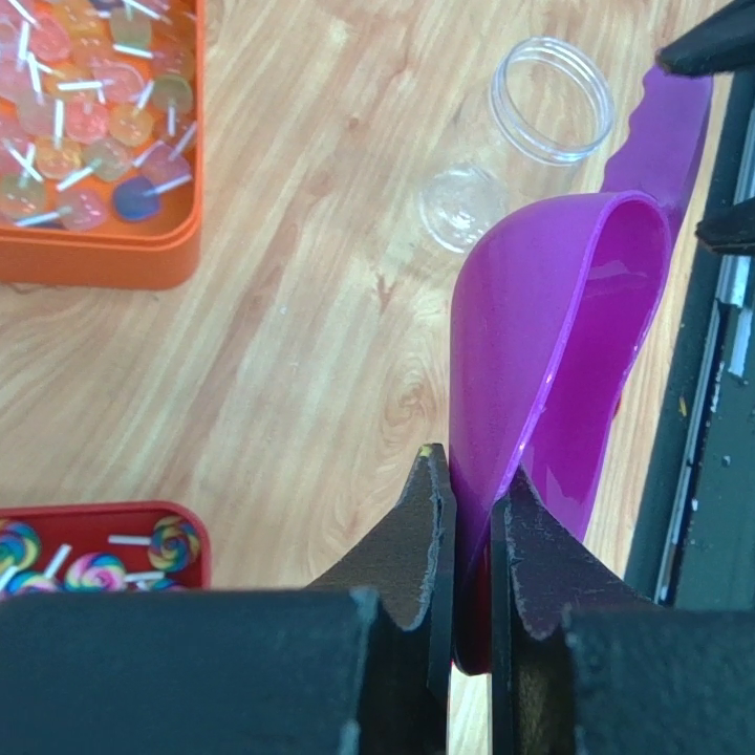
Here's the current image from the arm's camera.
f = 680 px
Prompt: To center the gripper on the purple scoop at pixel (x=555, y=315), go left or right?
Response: Right

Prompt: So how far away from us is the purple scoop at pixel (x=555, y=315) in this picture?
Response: 122 mm

